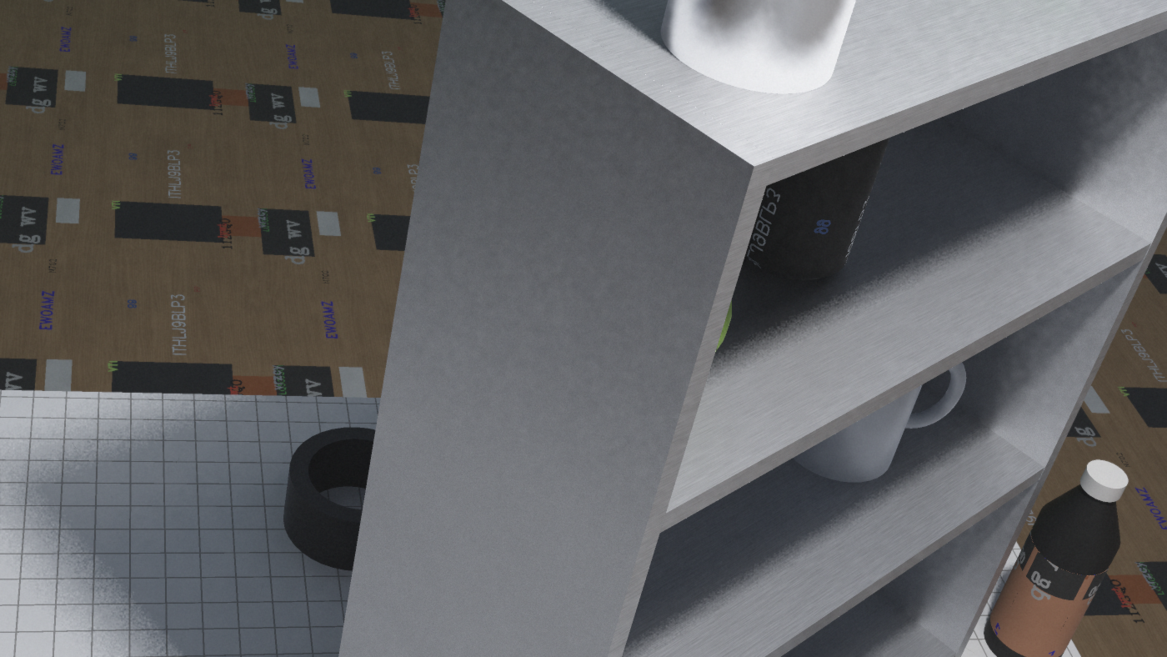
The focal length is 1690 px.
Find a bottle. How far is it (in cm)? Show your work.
Pixel: (1059, 568)
Endpoints: (1023, 544), (1100, 582)
Span in the image = √((1100 - 1023)² + (582 - 544)²) = 86 px
Physical span ≈ 5.9 cm
Depth = focal length · physical span / span in the image = 1690 · 5.9 / 86 = 115.9 cm
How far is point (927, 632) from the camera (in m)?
1.265
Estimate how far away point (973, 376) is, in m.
1.165
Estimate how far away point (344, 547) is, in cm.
120.2
